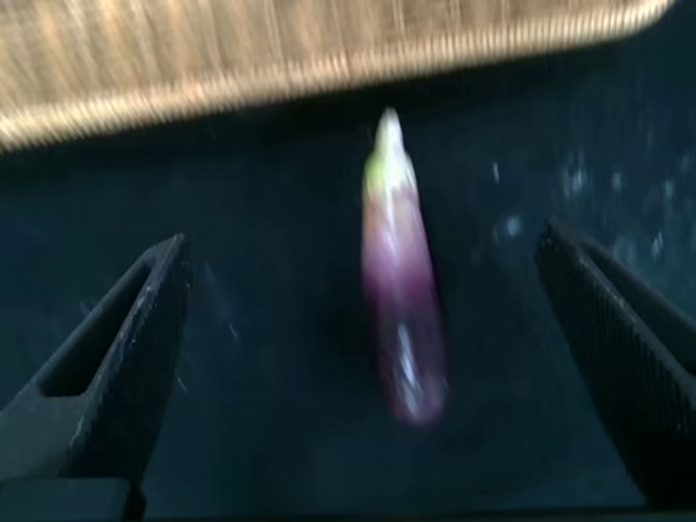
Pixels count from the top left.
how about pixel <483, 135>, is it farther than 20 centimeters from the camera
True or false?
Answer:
True
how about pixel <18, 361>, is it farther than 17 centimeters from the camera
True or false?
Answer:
True
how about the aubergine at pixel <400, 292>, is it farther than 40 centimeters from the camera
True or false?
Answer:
False
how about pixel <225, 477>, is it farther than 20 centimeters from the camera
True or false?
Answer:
True
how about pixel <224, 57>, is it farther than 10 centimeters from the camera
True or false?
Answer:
True
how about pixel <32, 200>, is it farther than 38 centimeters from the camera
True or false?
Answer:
False
